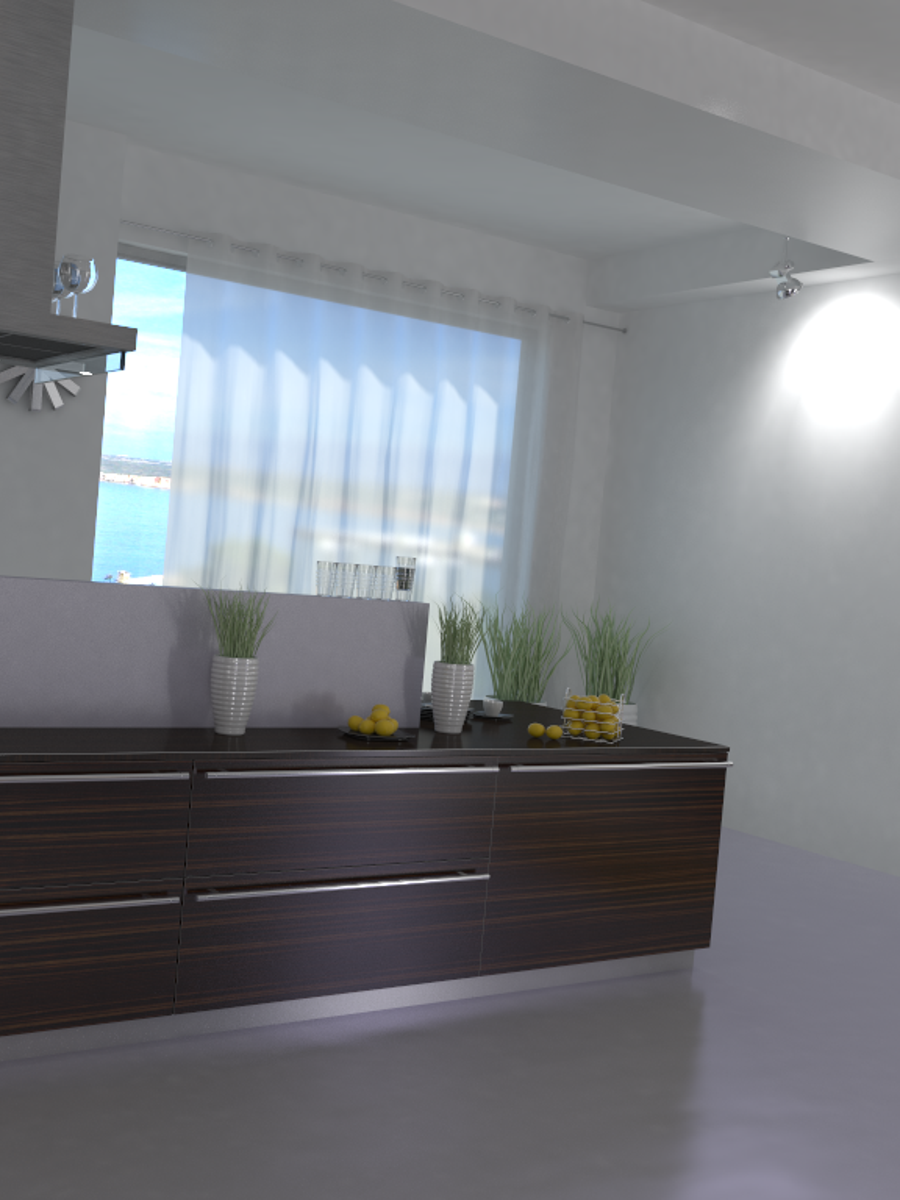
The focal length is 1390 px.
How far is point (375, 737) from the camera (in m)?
4.603
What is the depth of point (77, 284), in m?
4.359
